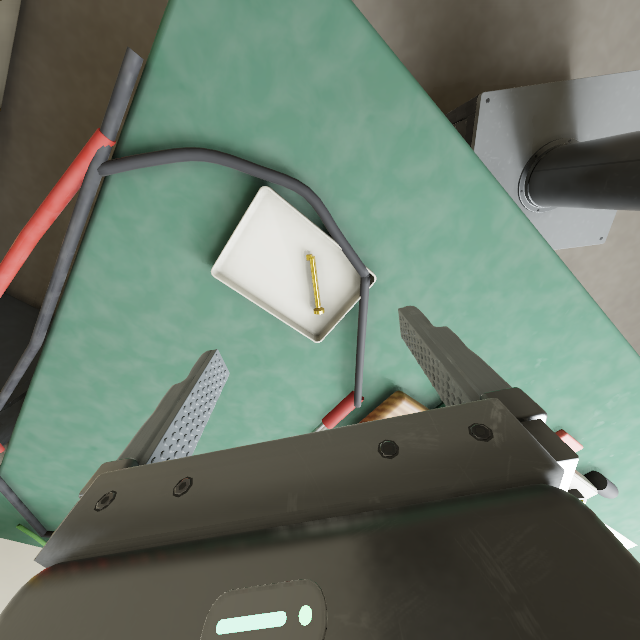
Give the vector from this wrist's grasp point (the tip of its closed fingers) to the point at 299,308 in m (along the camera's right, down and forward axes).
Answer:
(-0.030, -0.035, 0.295)

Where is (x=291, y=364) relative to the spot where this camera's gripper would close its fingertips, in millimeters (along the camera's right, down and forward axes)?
(-52, 77, 355)

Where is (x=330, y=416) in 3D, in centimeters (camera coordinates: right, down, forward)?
(2.4, 21.9, 56.5)

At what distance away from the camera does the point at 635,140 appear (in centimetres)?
51.9

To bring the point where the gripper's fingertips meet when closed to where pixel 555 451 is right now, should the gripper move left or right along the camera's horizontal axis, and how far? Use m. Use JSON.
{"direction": "right", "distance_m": 0.064}

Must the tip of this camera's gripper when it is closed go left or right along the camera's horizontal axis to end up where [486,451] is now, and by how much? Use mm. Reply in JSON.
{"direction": "right", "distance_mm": 41}

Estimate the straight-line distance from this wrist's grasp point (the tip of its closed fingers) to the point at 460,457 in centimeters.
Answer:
10.9

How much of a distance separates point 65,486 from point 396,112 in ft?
3.651

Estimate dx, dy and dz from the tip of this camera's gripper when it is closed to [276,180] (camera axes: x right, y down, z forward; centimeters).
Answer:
(-5.3, -20.6, 18.9)

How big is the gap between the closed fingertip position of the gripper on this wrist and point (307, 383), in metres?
0.398

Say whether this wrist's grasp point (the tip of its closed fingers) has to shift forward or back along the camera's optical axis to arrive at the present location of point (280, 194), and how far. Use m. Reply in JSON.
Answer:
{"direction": "forward", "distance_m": 0.216}

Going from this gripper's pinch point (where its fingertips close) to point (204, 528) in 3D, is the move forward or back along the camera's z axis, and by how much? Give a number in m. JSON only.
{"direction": "back", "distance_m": 0.103}

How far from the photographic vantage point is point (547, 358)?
523 mm

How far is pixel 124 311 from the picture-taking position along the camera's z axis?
0.445 metres

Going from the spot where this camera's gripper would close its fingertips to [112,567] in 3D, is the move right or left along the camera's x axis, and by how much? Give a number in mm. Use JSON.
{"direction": "left", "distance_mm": 34}

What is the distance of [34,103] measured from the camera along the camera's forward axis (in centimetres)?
87.6

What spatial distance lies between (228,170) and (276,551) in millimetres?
419

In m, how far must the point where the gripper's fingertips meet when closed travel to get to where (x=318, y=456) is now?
0.096

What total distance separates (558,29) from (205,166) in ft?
4.310

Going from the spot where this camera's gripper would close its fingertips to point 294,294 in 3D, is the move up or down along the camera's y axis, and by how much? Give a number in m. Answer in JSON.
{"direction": "up", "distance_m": 0.059}
